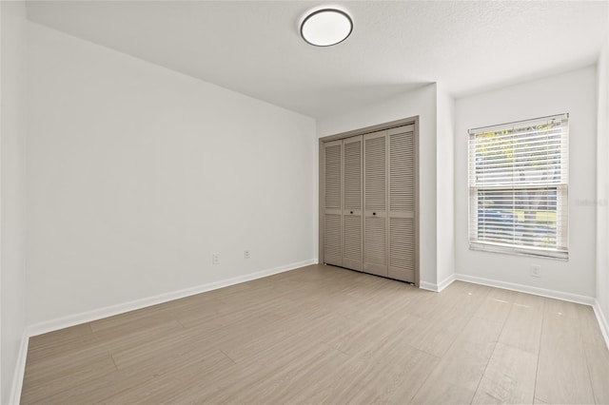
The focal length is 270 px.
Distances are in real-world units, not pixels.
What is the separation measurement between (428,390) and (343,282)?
2023 millimetres

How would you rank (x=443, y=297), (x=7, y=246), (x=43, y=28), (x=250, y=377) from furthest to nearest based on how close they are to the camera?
(x=443, y=297), (x=43, y=28), (x=250, y=377), (x=7, y=246)

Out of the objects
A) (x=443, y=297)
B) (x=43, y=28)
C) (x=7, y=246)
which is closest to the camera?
(x=7, y=246)

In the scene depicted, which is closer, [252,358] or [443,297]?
[252,358]

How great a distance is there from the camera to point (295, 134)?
169 inches

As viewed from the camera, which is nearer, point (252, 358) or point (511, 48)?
point (252, 358)

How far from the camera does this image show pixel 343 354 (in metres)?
1.91

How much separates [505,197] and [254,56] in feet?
11.0

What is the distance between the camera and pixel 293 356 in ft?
6.20

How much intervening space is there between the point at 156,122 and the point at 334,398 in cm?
290

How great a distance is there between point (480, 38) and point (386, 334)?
262cm

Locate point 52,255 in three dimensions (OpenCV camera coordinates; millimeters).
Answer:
(-2099, 440, 2238)

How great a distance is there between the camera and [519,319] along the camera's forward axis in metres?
2.44

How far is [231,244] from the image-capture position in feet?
11.4

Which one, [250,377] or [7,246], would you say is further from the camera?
[250,377]

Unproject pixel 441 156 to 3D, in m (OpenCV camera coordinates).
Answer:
(1.68, -0.57, 3.30)

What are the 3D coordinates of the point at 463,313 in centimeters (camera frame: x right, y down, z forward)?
(154, 107, 259)

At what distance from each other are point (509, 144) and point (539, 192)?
2.17 feet

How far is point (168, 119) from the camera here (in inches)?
114

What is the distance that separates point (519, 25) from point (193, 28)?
8.61 ft

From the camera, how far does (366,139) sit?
157 inches

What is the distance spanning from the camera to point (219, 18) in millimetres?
2092

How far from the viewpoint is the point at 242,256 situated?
3574mm
